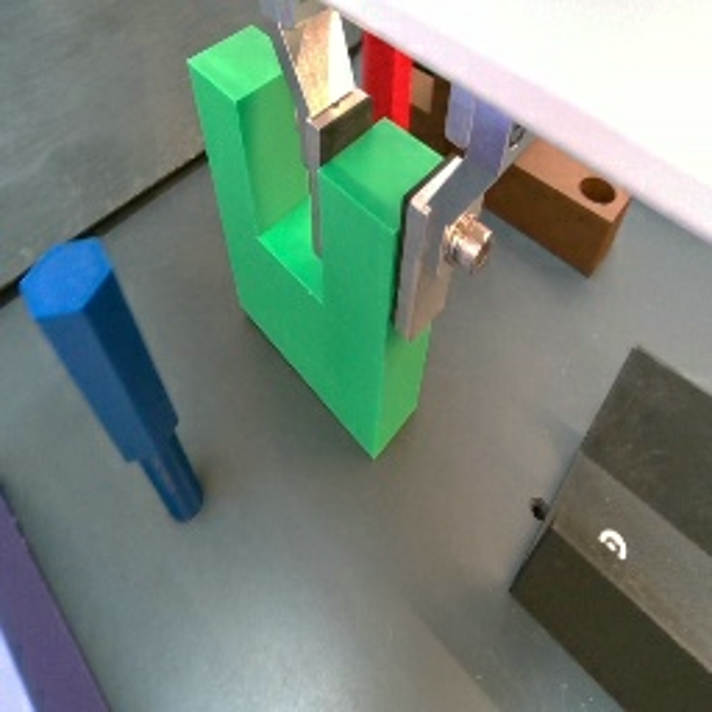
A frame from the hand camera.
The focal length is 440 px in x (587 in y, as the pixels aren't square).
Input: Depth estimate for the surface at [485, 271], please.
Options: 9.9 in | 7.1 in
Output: 9.9 in
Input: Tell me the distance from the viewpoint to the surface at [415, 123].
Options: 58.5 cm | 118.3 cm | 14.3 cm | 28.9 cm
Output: 28.9 cm
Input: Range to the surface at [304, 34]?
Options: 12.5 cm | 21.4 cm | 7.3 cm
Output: 12.5 cm
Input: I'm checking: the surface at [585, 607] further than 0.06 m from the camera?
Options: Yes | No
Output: Yes
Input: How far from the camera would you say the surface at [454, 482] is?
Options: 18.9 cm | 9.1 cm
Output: 18.9 cm
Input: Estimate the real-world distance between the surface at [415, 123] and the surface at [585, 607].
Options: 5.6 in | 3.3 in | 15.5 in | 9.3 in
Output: 9.3 in
